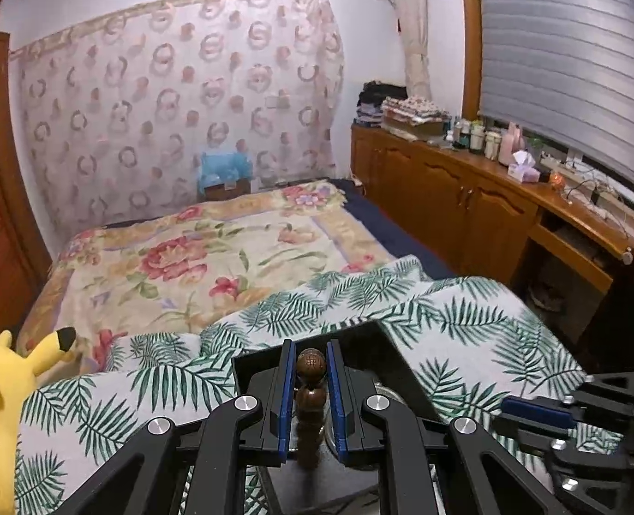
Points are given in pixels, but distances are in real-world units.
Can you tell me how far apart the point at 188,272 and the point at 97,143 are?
4.510 feet

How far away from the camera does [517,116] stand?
47.27 inches

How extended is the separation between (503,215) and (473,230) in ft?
0.678

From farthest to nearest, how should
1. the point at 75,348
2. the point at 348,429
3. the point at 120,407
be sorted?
1. the point at 75,348
2. the point at 120,407
3. the point at 348,429

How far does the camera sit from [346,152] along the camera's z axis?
213.3 centimetres

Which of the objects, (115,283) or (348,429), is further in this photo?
(115,283)

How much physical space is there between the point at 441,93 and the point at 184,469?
85.15 inches

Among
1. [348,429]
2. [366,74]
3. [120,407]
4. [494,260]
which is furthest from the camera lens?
[366,74]

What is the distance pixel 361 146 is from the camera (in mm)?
2004

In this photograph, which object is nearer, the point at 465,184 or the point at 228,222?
the point at 228,222

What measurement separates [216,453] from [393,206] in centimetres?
190.4

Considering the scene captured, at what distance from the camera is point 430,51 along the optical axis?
1.516m

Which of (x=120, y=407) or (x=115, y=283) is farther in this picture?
(x=115, y=283)

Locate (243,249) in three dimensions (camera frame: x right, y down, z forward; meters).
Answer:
(-0.253, -0.028, 0.965)

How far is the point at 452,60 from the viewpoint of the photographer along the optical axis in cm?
139.7

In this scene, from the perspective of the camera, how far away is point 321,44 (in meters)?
1.583

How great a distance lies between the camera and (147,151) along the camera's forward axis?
1.531 metres

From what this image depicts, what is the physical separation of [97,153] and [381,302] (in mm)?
1929

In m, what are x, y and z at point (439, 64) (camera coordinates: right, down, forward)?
(0.850, -1.359, 1.511)

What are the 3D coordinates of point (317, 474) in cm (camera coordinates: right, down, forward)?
(0.1, 16.3, 16.9)

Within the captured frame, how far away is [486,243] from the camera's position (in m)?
1.191

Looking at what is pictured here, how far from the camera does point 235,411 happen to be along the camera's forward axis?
0.071 metres

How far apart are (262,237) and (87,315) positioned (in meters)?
0.676
